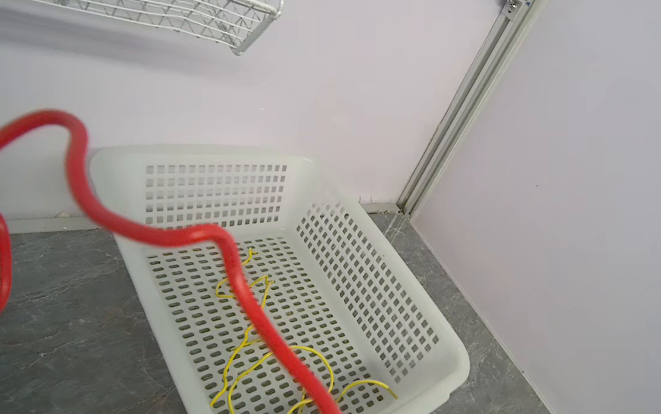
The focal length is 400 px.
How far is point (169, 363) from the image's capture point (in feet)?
0.970

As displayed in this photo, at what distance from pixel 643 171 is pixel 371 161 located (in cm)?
40.3

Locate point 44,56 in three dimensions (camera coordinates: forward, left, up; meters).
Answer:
(0.425, 0.244, 0.118)

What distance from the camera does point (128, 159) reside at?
0.443m

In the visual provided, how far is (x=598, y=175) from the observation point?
52.1 cm

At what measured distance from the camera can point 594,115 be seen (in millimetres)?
527

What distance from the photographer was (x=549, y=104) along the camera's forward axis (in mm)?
580

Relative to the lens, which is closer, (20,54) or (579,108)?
(20,54)

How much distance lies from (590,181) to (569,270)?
12.3cm

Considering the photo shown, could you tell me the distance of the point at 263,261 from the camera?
534 millimetres

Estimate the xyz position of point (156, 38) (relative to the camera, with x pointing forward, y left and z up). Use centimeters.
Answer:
(45.4, 16.2, 14.9)

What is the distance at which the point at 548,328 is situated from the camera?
0.575 meters

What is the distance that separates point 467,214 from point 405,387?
35.9 centimetres

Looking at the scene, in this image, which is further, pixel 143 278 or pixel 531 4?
pixel 531 4

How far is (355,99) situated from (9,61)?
363 millimetres

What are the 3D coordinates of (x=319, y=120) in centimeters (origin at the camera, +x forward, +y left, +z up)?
(60.2, 1.0, 11.1)

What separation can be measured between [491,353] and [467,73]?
0.426m

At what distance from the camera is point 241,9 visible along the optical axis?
0.954 ft

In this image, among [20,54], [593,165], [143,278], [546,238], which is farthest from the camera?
[546,238]

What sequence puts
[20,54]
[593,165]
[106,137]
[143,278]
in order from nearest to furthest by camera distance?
1. [143,278]
2. [20,54]
3. [106,137]
4. [593,165]

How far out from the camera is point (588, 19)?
53.9 cm

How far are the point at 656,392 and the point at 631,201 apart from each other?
242 mm

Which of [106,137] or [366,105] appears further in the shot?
[366,105]
